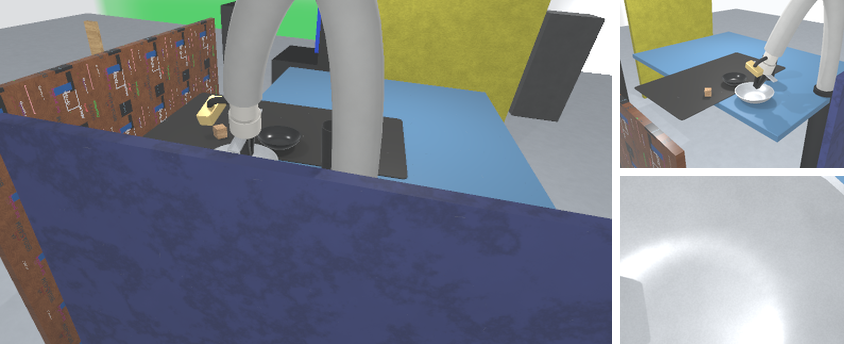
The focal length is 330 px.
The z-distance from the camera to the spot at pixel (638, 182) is 11 cm.
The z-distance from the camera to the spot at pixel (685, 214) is 13 cm.
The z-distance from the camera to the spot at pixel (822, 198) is 13 cm.
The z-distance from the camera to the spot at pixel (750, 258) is 15 cm.
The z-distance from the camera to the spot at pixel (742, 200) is 13 cm.
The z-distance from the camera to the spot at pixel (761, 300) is 15 cm.
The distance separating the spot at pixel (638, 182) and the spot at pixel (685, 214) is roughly 2 cm.
